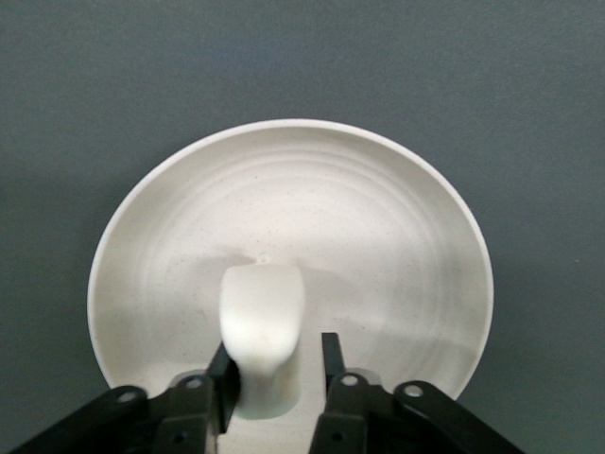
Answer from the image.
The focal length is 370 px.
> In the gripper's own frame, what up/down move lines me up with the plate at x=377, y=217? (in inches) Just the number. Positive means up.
2.6
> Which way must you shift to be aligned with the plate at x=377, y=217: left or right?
right
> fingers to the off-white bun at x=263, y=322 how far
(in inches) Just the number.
1.7
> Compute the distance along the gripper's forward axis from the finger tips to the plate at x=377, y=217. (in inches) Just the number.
1.3
